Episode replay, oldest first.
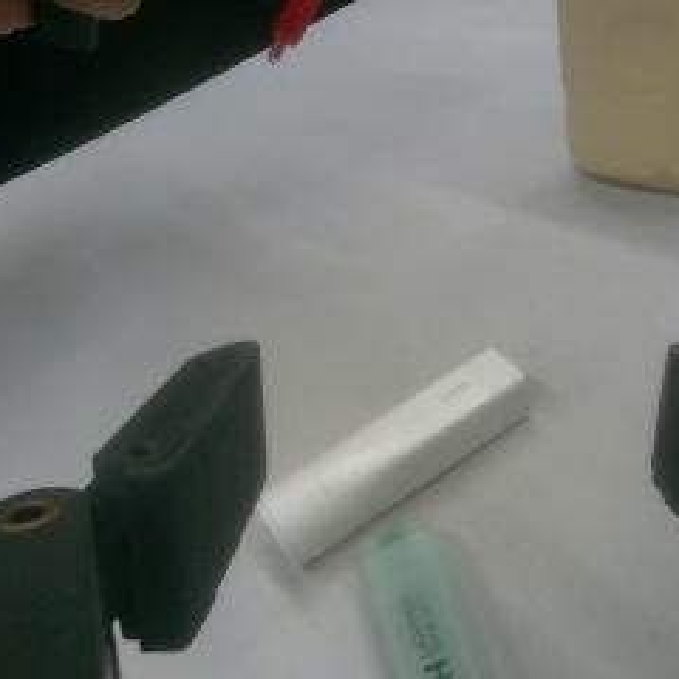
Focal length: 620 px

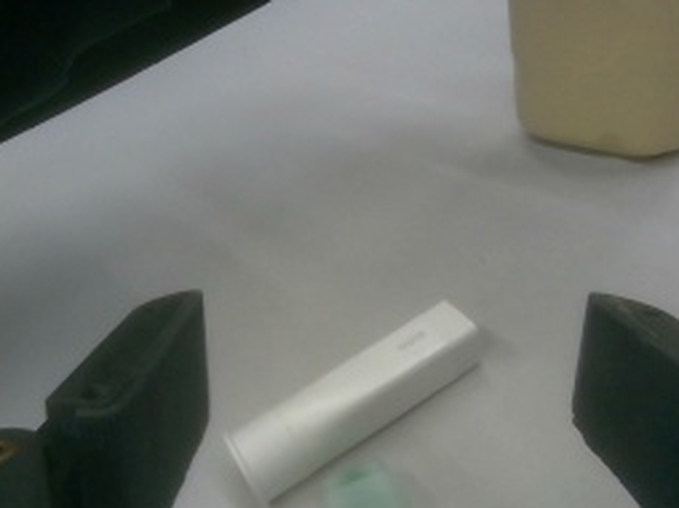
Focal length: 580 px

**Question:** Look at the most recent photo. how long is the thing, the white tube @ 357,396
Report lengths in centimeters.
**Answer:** The longest visible dimension of the white tube @ 357,396 is 9 centimetres.

